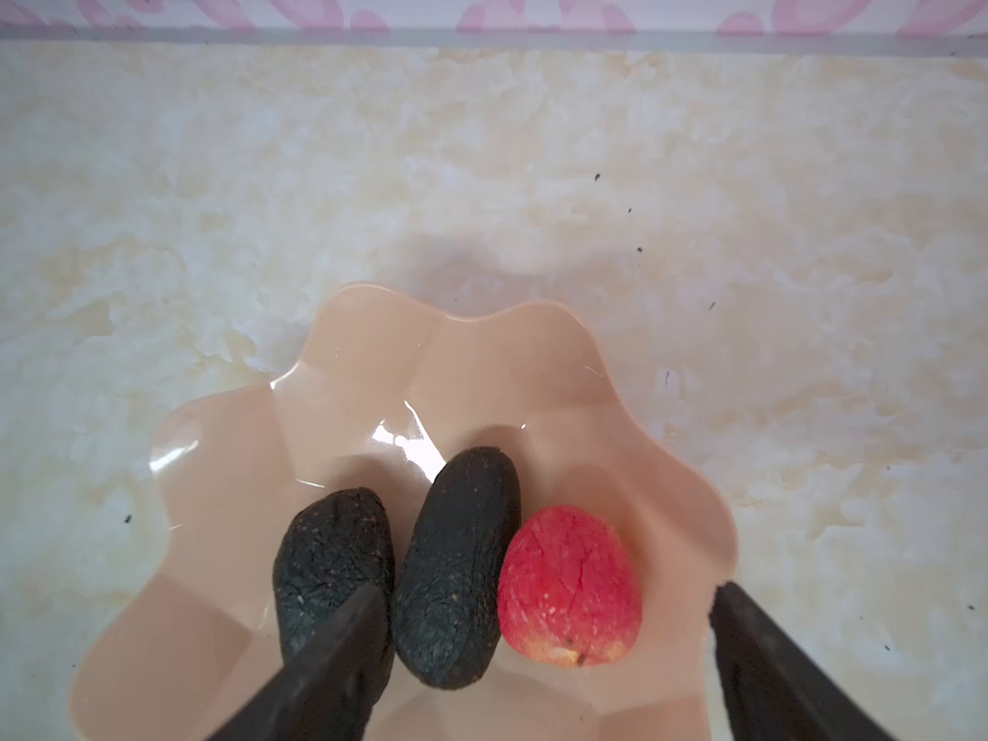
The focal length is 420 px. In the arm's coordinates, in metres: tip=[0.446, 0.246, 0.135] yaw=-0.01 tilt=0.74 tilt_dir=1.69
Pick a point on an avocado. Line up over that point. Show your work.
Avocado: at (468, 520)
Spot straight below the gripper: (558, 564)
Gap right in the image ≈ -0.039 m
Gap up in the image ≈ 0.013 m
Image right, in the arm's axes = (cos(yaw), sin(yaw)) = (cos(-0.01), sin(-0.01)) = (1.000, -0.010)
Image up, in the arm's axes = (-sin(yaw), cos(yaw)) = (0.010, 1.000)
Move = gap right · image right + gap up · image up = -0.039 · (1.000, -0.010) + 0.013 · (0.010, 1.000) = (-0.039, 0.013) m
Target = tip + move = (0.446, 0.246) + (-0.039, 0.013) = (0.407, 0.259) m
Length of the move = √((-0.039)² + 0.013²) = 0.041 m
Lined up before moving (within 0.02 m)? 0.041 ≥ 0.02, so no
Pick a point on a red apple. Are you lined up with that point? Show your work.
Red apple: at (570, 598)
Spot straight below the gripper: (558, 564)
Gap right in the image ≈ 0.005 m
Gap up in the image ≈ -0.010 m
Image right, in the arm's axes = (cos(yaw), sin(yaw)) = (cos(-0.01), sin(-0.01)) = (1.000, -0.010)
Image up, in the arm's axes = (-sin(yaw), cos(yaw)) = (0.010, 1.000)
Move = gap right · image right + gap up · image up = 0.005 · (1.000, -0.010) + (-0.010) · (0.010, 1.000) = (0.005, -0.010) m
Target = tip + move = (0.446, 0.246) + (0.005, -0.010) = (0.451, 0.236) m
Length of the move = √(0.005² + (-0.010)²) = 0.011 m
Lined up (within 0.02 m)? 0.011 < 0.02, so yes
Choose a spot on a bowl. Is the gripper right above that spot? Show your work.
Bowl: at (410, 384)
Spot straight below the gripper: (558, 564)
Gap right in the image ≈ -0.077 m
Gap up in the image ≈ 0.073 m
Image right, in the arm's axes = (cos(yaw), sin(yaw)) = (cos(-0.01), sin(-0.01)) = (1.000, -0.010)
Image up, in the arm's axes = (-sin(yaw), cos(yaw)) = (0.010, 1.000)
Move = gap right · image right + gap up · image up = -0.077 · (1.000, -0.010) + 0.073 · (0.010, 1.000) = (-0.076, 0.074) m
Target = tip + move = (0.446, 0.246) + (-0.076, 0.074) = (0.370, 0.320) m
Length of the move = √((-0.076)² + 0.074²) = 0.106 m
Lined up (within 0.02 m)? 0.106 ≥ 0.02, so no
